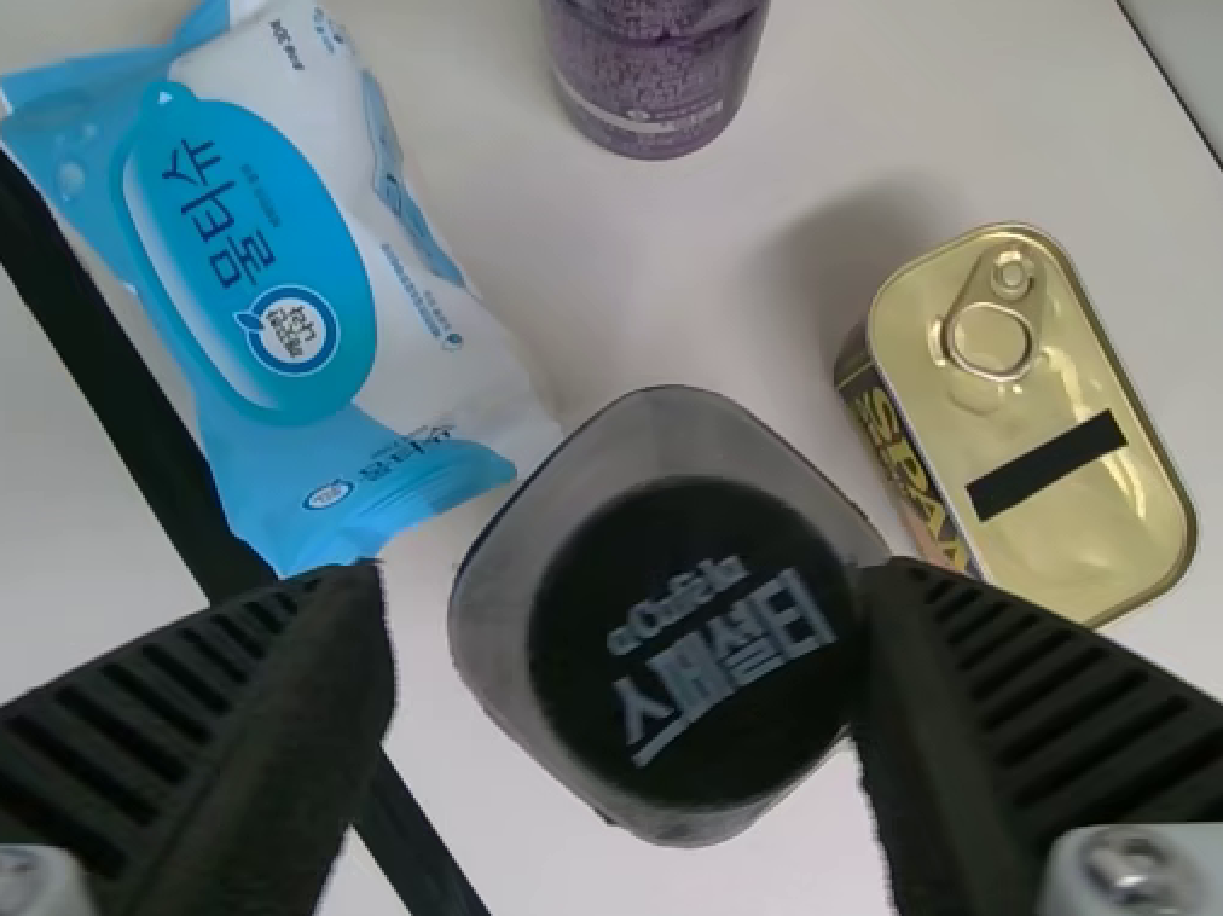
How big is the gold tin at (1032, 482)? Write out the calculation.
Actual span ~ 10.1 cm
Edges: (921, 260), (1101, 621)
Apparent span = sqrt((1101 - 921)**2 + (621 - 260)**2) = 403 px
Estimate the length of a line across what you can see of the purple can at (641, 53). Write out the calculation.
Actual span ~ 5.1 cm
Edges: (552, 53), (755, 53)
Apparent span = 755 - 552 = 203 px
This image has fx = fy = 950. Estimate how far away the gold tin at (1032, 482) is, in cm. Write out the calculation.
Depth = focal length * actual span / apparent span = 950 * 10.1 / 403 = 23.8 cm
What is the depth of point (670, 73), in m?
0.23
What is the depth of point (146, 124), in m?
0.22
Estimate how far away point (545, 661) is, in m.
0.10
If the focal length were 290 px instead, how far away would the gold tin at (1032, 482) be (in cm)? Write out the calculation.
Depth = focal length * actual span / apparent span = 290 * 10.1 / 403 = 7.3 cm
